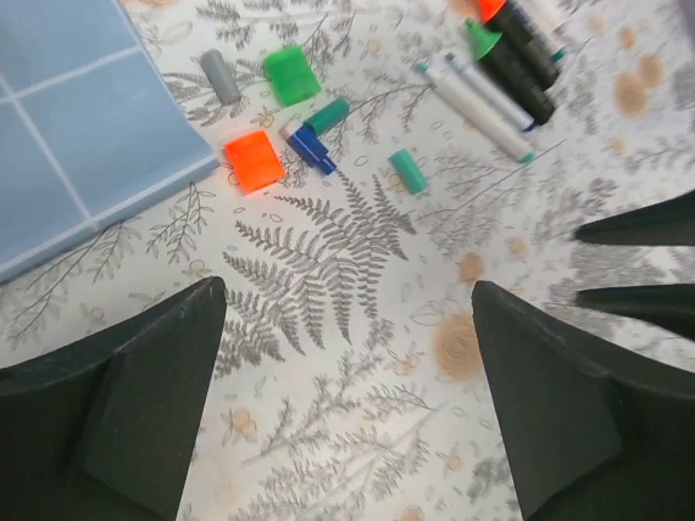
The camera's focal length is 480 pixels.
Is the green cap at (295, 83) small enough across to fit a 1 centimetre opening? no
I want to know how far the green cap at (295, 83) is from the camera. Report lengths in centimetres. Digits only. 29
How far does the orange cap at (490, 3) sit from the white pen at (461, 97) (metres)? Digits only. 0.08
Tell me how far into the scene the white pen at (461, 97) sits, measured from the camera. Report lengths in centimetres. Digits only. 34
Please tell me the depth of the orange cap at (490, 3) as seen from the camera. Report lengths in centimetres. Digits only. 35
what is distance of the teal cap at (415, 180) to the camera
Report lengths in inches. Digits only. 13
